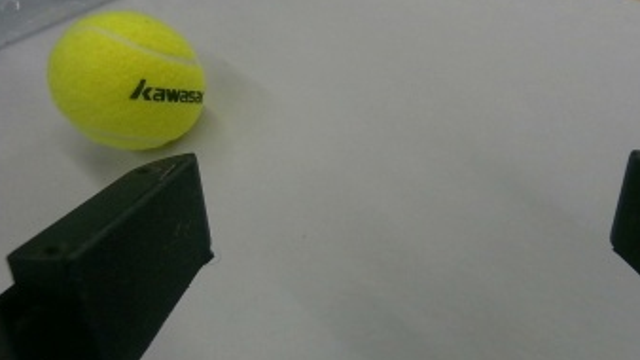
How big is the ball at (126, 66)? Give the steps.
True size ≈ 6.3 cm
Edges: (126, 12), (126, 148)
Size in pixels = 148 - 12 = 136 px
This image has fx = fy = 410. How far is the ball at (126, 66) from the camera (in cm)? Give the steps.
Distance = focal length · true size / size in pixels = 410 · 6.3 / 136 = 19.0 cm
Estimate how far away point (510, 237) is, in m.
0.196
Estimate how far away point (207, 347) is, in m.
0.165
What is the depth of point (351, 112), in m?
0.243
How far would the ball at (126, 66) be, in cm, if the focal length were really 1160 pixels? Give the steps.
Distance = focal length · true size / size in pixels = 1160 · 6.3 / 136 = 53.7 cm
